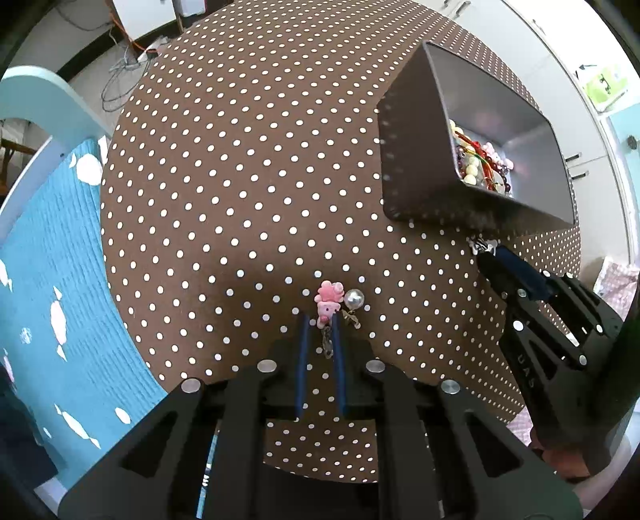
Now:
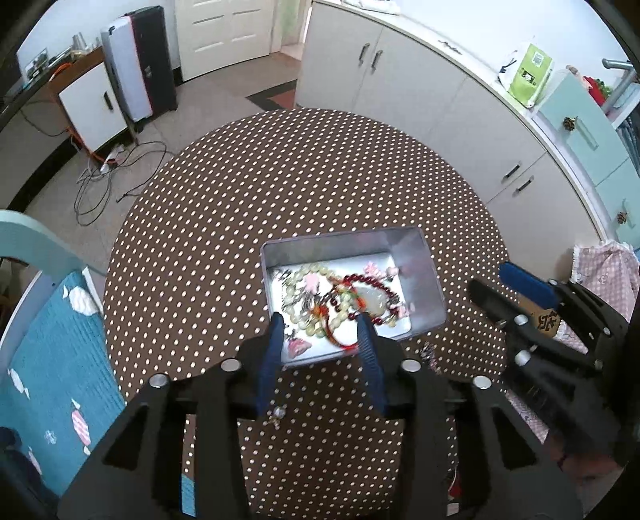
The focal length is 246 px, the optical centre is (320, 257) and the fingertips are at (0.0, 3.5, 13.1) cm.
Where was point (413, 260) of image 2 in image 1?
[534, 159]
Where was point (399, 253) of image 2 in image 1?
[516, 150]
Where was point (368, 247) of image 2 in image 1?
[486, 129]
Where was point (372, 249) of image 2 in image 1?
[488, 133]
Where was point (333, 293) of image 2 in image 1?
[460, 150]
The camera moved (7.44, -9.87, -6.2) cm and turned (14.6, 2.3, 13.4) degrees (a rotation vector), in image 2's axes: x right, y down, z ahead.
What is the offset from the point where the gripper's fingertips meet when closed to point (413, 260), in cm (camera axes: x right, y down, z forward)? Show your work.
Same point in image 1: (534, 159)
Lens distortion: too large to triangulate
Estimated depth ≈ 23.2 cm
Right of the camera ≈ 9.2 cm
Down from the camera ≈ 0.2 cm
From the fingertips = (right, down, depth) - fingertips = (9.2, 0.2, 23.2) - (0.0, 3.5, 13.1) = (9.2, -3.3, 10.1) cm
Between the fingers? no
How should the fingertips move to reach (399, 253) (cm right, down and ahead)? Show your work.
Same point in image 1: (516, 150)
Lens distortion: too large to triangulate
Estimated depth ≈ 25.5 cm
Right of the camera ≈ 8.5 cm
Down from the camera ≈ -0.4 cm
From the fingertips = (right, down, depth) - fingertips = (8.5, -0.4, 25.5) - (0.0, 3.5, 13.1) = (8.5, -3.9, 12.4) cm
Between the fingers? no
